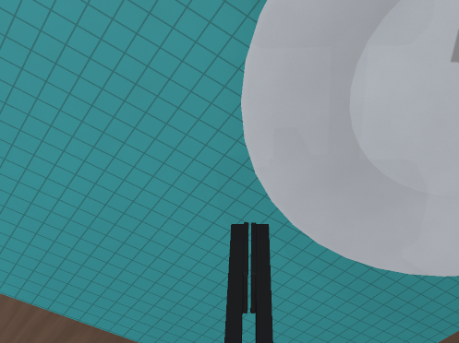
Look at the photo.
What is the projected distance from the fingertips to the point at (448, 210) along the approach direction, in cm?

Approximately 11.0 centimeters

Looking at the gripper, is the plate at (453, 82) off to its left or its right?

Right

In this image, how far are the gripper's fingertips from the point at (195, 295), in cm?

Approximately 22.2 centimeters

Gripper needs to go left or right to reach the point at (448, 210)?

Right

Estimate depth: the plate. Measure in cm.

Approximately 22.2 centimeters

